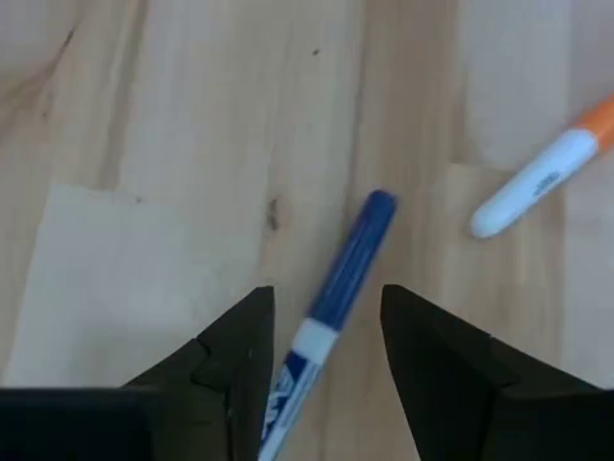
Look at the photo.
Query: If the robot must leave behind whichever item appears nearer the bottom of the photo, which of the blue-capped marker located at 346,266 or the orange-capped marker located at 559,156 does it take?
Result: the orange-capped marker
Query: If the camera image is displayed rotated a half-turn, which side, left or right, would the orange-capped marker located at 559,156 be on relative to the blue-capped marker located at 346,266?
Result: left
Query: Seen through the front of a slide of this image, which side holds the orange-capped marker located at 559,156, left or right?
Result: right
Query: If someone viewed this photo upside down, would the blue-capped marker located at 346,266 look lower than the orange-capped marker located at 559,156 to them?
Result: no
